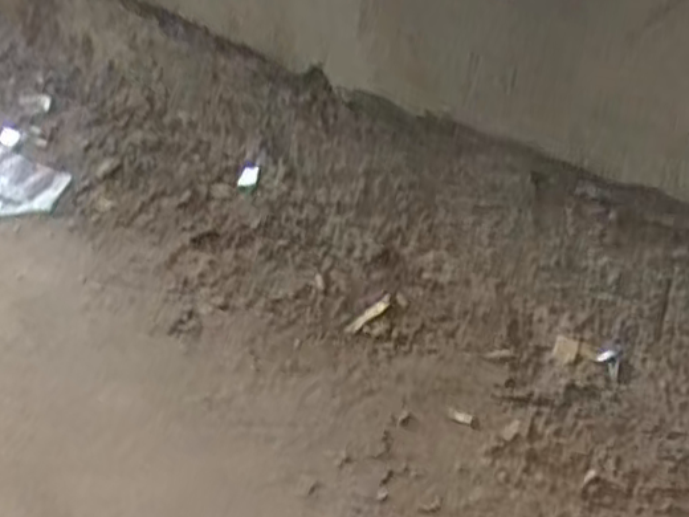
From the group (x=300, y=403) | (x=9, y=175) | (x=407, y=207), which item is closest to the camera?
(x=300, y=403)

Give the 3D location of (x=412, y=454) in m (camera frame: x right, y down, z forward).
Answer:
(0.072, 0.207, 0.936)

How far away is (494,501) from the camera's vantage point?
0.883 m

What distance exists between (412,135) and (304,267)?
0.250 m

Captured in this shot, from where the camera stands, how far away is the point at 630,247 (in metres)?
0.875

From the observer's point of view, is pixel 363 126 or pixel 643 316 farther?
pixel 363 126

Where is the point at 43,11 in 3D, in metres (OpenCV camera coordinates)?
(-0.541, -0.444, 1.592)

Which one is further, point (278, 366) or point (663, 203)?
point (278, 366)

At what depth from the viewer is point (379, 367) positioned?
103.6 cm

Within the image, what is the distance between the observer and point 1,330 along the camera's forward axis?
1.148m

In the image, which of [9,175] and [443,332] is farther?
[9,175]

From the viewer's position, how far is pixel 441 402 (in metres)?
0.983

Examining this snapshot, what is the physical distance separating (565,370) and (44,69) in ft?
3.716

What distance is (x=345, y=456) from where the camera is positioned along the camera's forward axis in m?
0.951

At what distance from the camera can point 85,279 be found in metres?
1.216

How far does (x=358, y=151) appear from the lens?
112.6 cm

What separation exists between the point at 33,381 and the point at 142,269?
21.7 centimetres

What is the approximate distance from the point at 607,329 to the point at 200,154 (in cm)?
69.2

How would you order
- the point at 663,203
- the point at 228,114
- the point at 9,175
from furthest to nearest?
the point at 9,175 > the point at 228,114 > the point at 663,203

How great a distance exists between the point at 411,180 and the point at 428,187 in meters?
0.027

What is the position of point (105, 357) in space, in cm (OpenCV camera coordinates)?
(-29.3, 12.1, 108.7)

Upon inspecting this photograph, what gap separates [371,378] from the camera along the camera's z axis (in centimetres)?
102.3

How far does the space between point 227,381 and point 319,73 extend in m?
0.403
